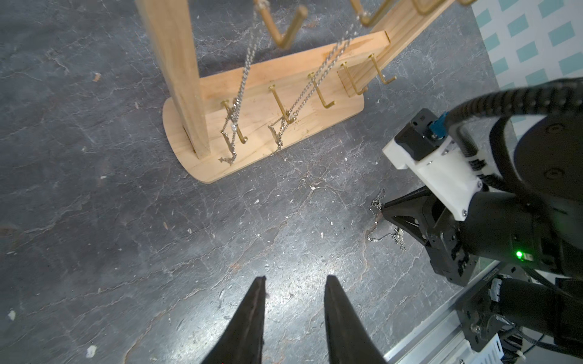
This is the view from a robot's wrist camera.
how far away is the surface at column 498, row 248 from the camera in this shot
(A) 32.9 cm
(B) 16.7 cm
B
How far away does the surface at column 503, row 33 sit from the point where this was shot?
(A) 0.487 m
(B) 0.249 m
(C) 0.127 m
A
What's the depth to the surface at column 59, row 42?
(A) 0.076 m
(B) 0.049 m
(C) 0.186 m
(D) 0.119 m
C
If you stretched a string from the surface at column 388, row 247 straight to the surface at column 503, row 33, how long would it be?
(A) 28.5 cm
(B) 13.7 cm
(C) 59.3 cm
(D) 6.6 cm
C
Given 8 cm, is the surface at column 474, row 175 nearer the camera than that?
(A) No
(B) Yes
A
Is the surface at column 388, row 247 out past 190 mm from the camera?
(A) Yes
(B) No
A
